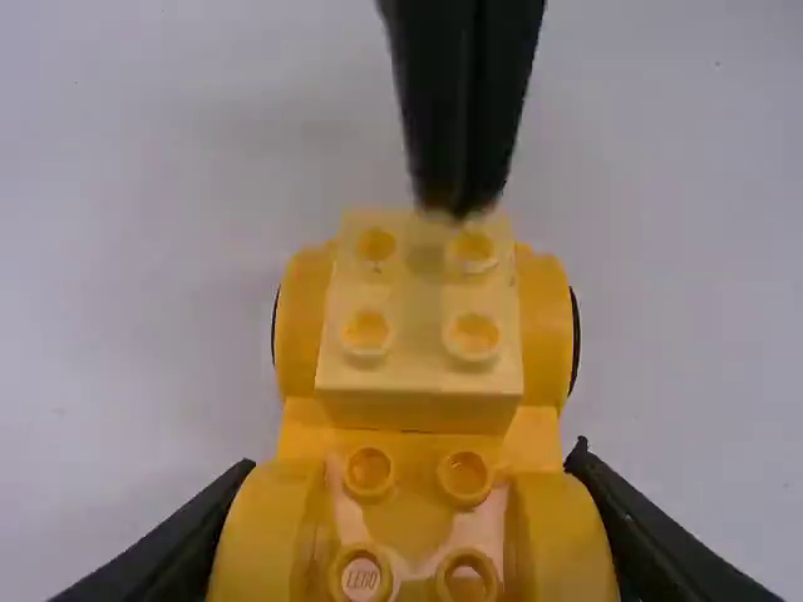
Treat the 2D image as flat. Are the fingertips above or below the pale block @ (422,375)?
The fingertips appear below the pale block @ (422,375) in the 2D image.
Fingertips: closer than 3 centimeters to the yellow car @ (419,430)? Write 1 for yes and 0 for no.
1
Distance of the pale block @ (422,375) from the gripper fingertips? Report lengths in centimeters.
The gap is 3.2 centimeters.
